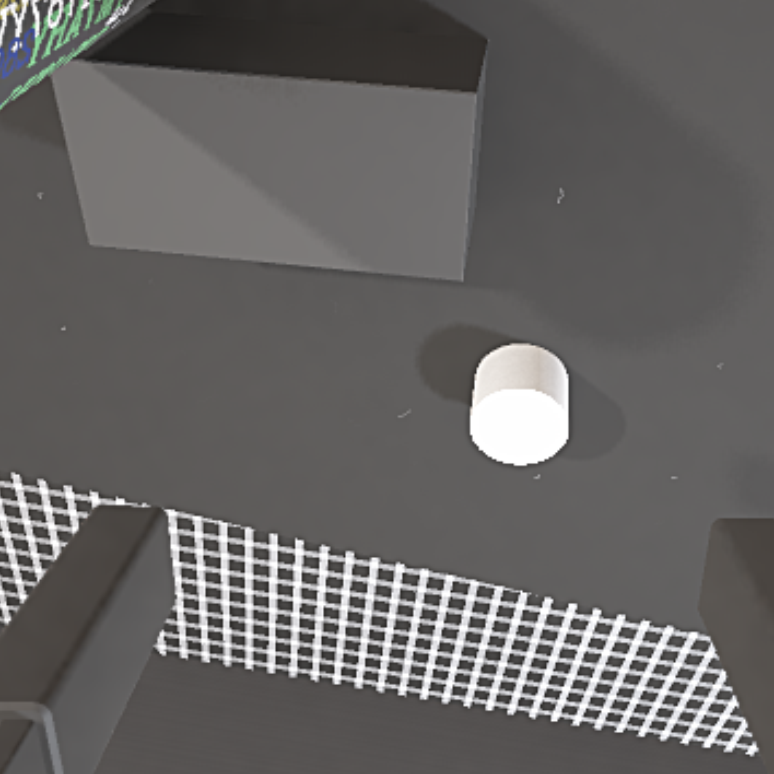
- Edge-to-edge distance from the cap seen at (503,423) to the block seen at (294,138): 42 mm
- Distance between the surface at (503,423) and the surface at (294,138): 96 mm
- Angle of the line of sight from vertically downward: 39 deg
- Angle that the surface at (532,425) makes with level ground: 0 deg
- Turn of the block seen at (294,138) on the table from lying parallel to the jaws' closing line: 2 deg
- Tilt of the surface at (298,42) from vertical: 0 deg
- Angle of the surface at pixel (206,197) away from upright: 90 deg
